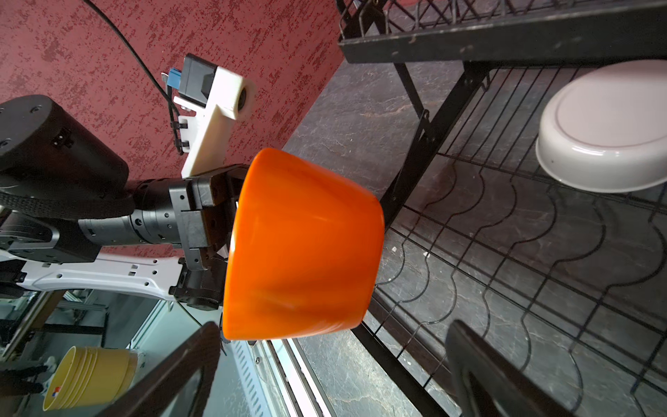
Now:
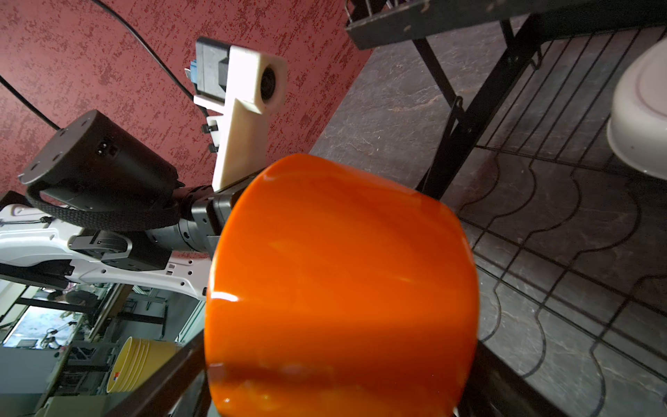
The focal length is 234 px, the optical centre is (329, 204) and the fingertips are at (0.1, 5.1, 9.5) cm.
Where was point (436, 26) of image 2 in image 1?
[419, 56]
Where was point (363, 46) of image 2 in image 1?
[353, 61]
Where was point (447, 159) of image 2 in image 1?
[414, 164]
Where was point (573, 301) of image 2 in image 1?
[509, 283]
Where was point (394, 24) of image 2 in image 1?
[384, 48]
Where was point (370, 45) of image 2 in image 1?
[359, 61]
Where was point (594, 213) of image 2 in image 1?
[525, 212]
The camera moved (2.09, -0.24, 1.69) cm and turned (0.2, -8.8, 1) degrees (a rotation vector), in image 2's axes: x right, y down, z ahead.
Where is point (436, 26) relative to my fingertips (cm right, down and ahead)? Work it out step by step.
In image 1: (419, 56)
Lens distortion: small
Corrected for the turn = (419, 56) rotated by (-0.2, 8.8, -1) degrees = (460, 44)
Shift in x = 460 − 436 = 24 px
Pixels from centre = 460 − 329 = 131 px
Depth = (focal length × move right − pixels from centre × move ahead) ÷ shift = (234 × 2.09 − 131 × 1.69) ÷ 24 = (489.06 − 221.39) ÷ 24 = 267.67 ÷ 24 = 11.2 cm
Right of the camera ≈ 5.1 cm
Down from the camera ≈ -8.0 cm
Offset = (right, down, depth) − fingertips = (5.1, -8.0, 11.2) − (0.1, 5.1, 9.5) = (5.0, -13.1, 1.7) cm
Would the fingertips close on that exact spot? no
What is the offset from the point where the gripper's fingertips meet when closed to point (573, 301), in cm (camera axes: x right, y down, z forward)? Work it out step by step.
In image 1: (509, 283)
Lens distortion: small
Corrected for the turn = (509, 283) rotated by (-0.2, 8.8, -1) degrees = (576, 292)
Shift in y = 292 − 301 = -9 px, too small to triangulate
Depth by eye ≈ 19.6 cm
Right of the camera ≈ 20.5 cm
Down from the camera ≈ 7.6 cm
Offset = (right, down, depth) − fingertips = (20.5, 7.6, 19.6) − (0.1, 5.1, 9.5) = (20.4, 2.5, 10.1) cm
Would the fingertips close on that exact spot? no
